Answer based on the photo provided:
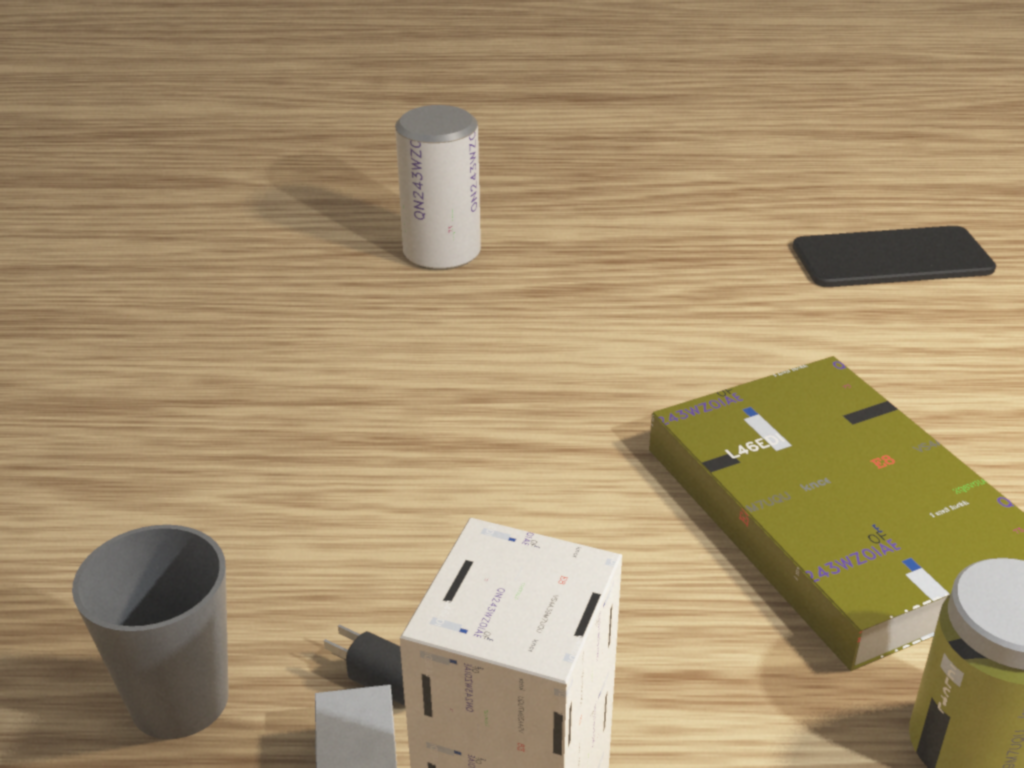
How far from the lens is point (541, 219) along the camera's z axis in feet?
3.712

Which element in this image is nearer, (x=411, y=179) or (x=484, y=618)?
(x=484, y=618)

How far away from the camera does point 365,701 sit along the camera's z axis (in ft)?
2.145

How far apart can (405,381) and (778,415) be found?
0.891ft

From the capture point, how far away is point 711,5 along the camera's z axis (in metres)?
1.574

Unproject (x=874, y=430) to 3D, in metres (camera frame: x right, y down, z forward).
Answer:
(0.237, 0.030, 0.830)

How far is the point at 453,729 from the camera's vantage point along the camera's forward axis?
497 mm

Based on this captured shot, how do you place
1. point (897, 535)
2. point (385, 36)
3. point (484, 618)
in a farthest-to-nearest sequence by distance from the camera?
point (385, 36), point (897, 535), point (484, 618)

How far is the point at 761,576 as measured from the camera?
2.519ft

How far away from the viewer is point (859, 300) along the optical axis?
1.020m

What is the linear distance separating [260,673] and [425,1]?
42.97 inches

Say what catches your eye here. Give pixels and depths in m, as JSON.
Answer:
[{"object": "book", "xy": [837, 502], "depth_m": 0.773}, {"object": "plug", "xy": [371, 661], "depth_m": 0.682}]

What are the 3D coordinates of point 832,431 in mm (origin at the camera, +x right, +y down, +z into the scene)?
(209, 31, 829)

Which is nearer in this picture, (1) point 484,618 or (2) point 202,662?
(1) point 484,618

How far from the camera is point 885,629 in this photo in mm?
703

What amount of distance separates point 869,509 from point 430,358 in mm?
349

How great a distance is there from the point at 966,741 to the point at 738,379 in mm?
365

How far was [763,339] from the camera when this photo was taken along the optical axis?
0.975m
